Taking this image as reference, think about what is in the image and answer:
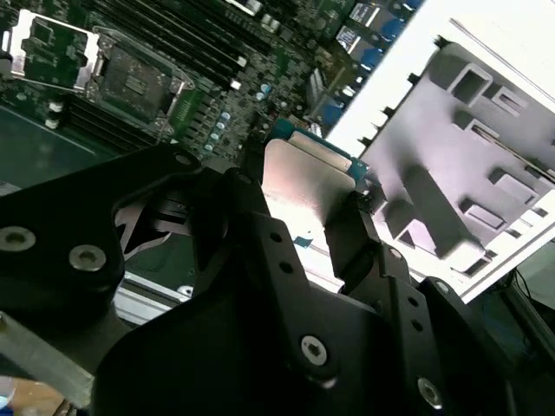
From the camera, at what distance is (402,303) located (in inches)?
3.47

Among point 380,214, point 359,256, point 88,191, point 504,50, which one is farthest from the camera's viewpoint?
point 380,214

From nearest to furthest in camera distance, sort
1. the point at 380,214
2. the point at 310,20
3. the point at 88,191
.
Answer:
the point at 88,191 < the point at 310,20 < the point at 380,214

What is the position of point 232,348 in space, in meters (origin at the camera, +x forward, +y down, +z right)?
(0.065, 0.027, -0.008)

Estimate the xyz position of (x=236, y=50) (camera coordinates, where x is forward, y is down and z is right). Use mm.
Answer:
(320, -146, -37)

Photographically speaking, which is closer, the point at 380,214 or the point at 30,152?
the point at 30,152

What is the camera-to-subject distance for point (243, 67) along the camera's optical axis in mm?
327

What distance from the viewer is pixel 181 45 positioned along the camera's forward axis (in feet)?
1.052

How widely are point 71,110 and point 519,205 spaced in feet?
1.719

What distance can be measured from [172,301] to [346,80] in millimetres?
222

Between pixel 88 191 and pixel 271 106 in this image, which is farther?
pixel 271 106

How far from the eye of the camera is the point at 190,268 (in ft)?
1.048

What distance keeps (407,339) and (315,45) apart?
10.71 inches

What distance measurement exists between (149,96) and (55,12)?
0.105 m

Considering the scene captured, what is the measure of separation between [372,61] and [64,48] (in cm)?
29.2

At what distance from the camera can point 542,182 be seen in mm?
397

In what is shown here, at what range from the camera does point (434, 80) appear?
335 millimetres

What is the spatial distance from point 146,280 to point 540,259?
1.609 m

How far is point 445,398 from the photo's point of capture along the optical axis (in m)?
0.066

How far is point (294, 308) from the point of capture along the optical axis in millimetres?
68

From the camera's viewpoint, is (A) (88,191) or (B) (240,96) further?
(B) (240,96)

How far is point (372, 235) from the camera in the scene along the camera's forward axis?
0.128 m

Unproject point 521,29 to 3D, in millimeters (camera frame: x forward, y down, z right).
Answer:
(319, -166, 230)
